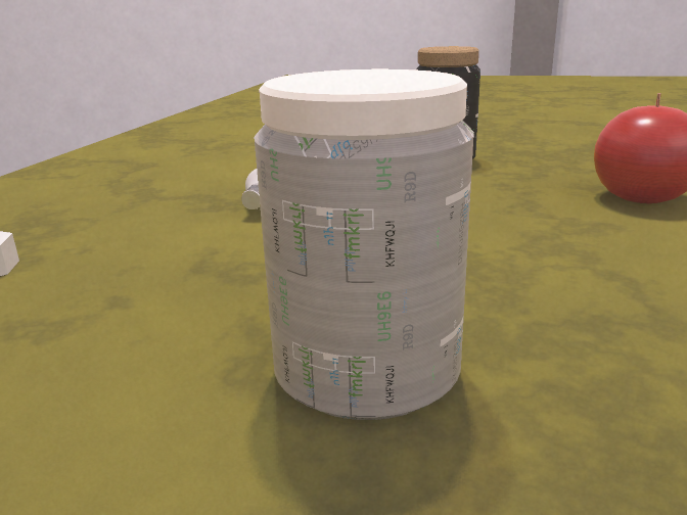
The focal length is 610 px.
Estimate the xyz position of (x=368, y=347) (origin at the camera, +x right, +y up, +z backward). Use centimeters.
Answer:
(1.0, -3.4, -22.9)

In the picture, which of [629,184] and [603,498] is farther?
[629,184]

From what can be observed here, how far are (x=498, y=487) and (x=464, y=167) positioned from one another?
11.4cm

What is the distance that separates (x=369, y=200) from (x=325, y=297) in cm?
4.1

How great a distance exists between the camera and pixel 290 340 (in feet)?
0.80

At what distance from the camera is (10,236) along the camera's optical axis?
40.5cm

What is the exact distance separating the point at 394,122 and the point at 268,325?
0.519 feet

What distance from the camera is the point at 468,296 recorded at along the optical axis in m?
0.35

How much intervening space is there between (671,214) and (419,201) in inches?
13.43

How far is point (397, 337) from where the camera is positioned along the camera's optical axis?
0.23 metres

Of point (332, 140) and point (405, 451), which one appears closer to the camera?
point (332, 140)

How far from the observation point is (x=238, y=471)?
224 millimetres

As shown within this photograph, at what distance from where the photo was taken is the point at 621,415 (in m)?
0.25

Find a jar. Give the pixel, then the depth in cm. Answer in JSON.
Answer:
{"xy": [365, 236], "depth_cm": 21.1}

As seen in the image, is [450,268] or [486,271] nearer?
[450,268]

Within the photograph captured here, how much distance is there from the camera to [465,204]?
23.1cm

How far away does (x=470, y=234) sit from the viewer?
1.438 feet

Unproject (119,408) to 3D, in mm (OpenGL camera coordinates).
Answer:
(-96, -64, -262)
